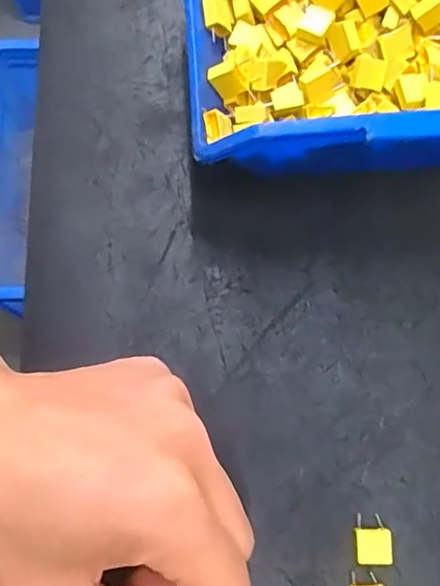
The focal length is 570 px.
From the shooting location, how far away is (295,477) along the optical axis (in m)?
0.23

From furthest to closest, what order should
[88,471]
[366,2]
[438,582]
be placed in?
[366,2] → [438,582] → [88,471]

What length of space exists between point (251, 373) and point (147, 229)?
0.08 meters

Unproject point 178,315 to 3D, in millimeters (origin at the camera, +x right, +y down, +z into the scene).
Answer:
(-18, 10, 245)

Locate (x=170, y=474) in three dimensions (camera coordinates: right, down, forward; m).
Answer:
(-0.015, 0.054, 0.170)

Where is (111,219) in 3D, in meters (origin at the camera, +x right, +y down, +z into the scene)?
(-0.048, -0.033, 0.255)

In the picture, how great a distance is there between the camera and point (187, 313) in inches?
9.68

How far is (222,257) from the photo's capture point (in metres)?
0.25

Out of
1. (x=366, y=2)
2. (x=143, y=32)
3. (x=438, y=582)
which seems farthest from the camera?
(x=143, y=32)

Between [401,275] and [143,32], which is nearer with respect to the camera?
[401,275]

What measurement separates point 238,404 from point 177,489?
0.07 metres

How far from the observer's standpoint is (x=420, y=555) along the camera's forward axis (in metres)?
0.22

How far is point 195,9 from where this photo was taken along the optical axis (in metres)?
0.23

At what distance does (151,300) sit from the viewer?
0.25 meters

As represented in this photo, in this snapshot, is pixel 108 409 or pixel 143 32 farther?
pixel 143 32

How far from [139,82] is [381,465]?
0.20m

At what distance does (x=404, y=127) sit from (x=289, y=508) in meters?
0.15

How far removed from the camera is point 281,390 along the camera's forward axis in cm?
24.0

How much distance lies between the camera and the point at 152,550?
16.3cm

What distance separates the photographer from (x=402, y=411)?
0.24 meters

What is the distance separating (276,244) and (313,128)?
0.07 metres

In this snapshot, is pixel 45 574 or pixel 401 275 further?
pixel 401 275

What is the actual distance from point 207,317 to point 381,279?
0.08m
